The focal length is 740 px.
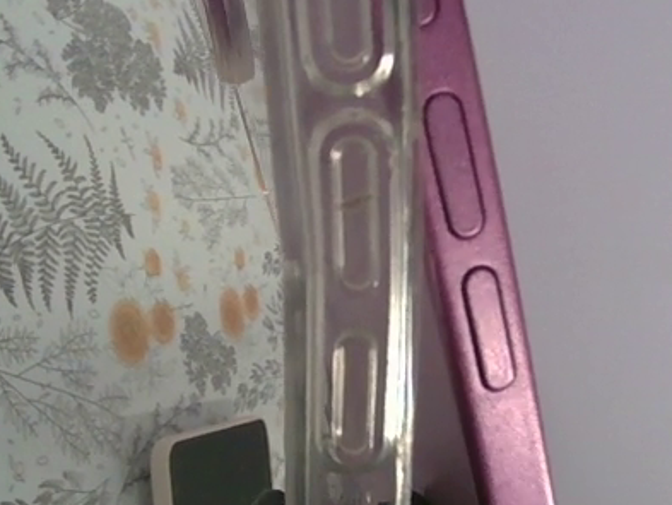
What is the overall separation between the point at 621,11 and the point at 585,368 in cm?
33.9

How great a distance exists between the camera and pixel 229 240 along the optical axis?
61.3 centimetres

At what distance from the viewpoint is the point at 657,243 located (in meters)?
0.694

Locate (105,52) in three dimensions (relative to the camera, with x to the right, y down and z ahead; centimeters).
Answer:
(-14.9, -12.9, 47.8)

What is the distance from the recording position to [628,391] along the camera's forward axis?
2.329ft

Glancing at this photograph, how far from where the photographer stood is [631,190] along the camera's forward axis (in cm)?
69.8

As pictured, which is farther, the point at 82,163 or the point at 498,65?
the point at 498,65

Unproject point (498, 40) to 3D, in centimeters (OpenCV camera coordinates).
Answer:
(15.7, -20.5, 72.1)

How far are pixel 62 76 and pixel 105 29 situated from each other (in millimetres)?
69

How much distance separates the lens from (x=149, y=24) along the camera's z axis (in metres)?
0.540

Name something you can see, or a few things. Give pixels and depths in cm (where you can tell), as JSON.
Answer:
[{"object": "clear phone case", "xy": [346, 196]}, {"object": "purple phone", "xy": [474, 283]}, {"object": "cream-rimmed square", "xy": [209, 492], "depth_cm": 46.4}]

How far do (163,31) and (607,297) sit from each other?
46.8 cm

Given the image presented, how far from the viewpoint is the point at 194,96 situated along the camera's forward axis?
59.1 cm

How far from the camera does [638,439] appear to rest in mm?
710

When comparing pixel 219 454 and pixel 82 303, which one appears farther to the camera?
pixel 219 454

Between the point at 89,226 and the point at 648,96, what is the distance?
0.521 m

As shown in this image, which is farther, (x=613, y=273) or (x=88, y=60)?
(x=613, y=273)

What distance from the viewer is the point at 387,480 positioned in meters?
0.068
